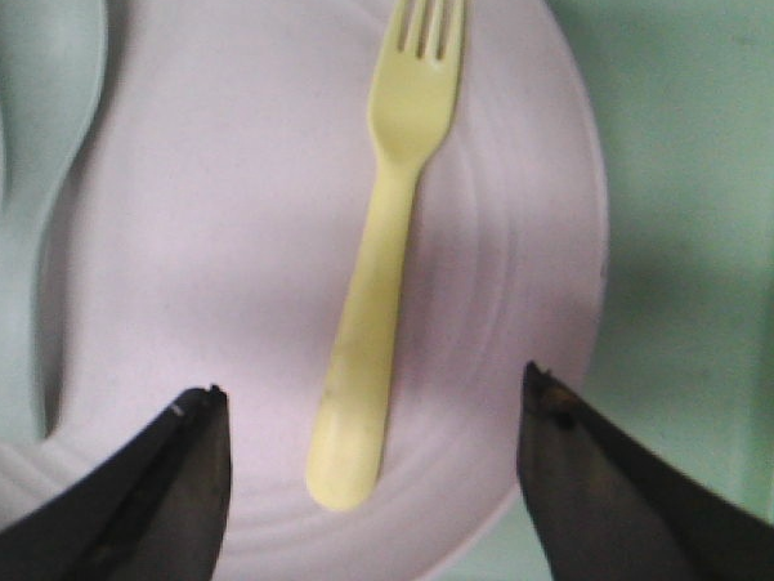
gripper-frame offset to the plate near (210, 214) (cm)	5 left; 1 up; 10 forward
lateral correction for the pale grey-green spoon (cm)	10 left
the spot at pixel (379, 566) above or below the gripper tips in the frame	below
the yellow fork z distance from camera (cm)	19
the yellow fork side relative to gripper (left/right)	right
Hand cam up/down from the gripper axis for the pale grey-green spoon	up
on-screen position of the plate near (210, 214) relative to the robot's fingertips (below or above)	above
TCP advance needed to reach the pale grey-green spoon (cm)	11
